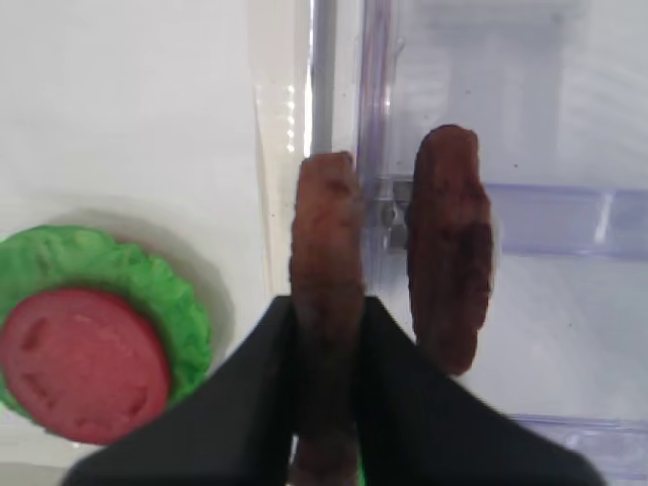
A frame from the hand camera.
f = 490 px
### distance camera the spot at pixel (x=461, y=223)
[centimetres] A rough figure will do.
Approximately 14 cm

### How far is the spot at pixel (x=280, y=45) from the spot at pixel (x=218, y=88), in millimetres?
Approximately 34 mm

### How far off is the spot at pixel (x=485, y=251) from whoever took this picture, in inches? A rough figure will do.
Approximately 6 in

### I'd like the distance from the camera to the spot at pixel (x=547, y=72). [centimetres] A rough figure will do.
Approximately 22 cm

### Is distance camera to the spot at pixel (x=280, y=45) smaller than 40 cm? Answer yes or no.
Yes

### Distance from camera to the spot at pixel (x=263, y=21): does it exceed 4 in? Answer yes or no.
Yes

